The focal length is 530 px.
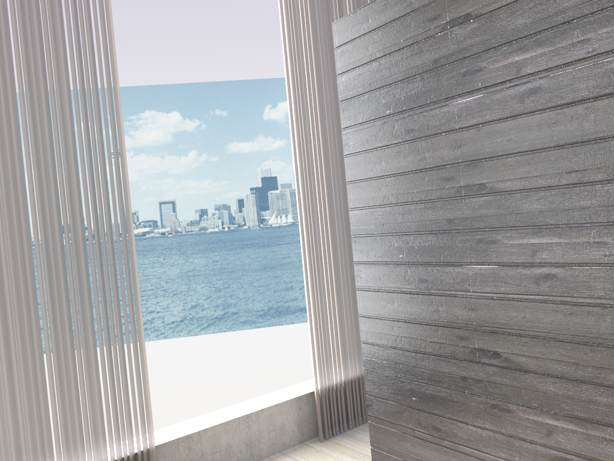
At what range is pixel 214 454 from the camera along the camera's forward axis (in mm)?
2634

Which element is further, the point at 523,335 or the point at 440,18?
the point at 440,18

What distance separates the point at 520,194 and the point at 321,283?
143cm

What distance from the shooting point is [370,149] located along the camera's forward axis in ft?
7.80

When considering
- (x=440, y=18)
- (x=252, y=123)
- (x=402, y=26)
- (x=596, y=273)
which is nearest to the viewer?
(x=596, y=273)

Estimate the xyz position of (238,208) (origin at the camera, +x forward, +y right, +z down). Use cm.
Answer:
(3141, -402, -128)

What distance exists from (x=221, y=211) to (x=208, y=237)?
66.8 inches

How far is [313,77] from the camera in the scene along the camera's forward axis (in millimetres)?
3017

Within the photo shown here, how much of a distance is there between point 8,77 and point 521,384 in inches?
88.3

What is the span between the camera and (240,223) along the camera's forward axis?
103 feet

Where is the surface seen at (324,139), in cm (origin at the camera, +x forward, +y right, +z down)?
(304, 10, -52)

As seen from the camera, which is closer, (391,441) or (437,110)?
(437,110)

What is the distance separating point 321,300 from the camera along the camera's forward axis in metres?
2.99

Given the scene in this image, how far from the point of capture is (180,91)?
30.9 meters

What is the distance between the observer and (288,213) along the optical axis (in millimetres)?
31808

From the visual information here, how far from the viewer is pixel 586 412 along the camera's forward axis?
172 cm

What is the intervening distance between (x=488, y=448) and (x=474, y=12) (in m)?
1.61

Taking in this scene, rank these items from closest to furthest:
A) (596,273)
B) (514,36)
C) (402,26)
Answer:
(596,273)
(514,36)
(402,26)

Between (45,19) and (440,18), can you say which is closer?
(440,18)

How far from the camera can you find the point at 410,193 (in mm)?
2213

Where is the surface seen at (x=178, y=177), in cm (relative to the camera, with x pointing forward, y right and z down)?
(3093, -748, -307)

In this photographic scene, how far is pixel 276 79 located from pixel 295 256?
10.6 metres

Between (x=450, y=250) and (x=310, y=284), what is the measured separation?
1.08m
